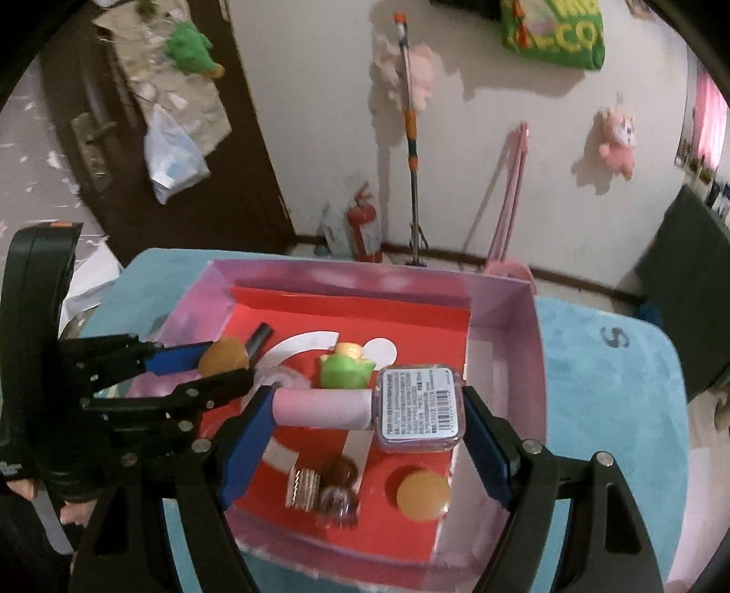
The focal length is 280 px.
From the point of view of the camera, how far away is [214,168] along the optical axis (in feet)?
2.706

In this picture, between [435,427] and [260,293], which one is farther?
[260,293]

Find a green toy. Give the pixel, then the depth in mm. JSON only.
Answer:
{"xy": [345, 370], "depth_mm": 210}

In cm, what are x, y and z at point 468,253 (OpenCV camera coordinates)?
(47.0, -28.8, 120.7)

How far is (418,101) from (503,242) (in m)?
0.669

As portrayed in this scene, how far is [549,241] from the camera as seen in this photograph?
0.983m

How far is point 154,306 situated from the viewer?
34.1cm

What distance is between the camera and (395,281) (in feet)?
0.757

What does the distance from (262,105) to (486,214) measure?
3.439 ft

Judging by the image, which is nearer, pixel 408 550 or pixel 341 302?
pixel 408 550

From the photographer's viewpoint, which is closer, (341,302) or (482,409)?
(482,409)

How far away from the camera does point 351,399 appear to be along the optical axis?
0.347ft

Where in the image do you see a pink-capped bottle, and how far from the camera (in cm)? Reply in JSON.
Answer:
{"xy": [418, 408], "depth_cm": 9.9}

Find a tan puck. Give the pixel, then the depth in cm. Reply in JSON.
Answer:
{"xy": [422, 494], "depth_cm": 15.9}

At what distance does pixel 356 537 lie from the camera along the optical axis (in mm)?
157

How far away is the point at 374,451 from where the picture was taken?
0.648 ft

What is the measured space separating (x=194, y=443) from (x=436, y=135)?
1062mm

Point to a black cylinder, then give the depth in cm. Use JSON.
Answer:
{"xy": [258, 339], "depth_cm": 25.7}

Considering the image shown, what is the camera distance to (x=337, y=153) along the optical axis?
1005 millimetres

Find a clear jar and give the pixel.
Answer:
(338, 503)

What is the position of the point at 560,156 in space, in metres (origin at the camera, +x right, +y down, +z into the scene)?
(0.684, -0.565, 0.689)

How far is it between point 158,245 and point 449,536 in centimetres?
98.3
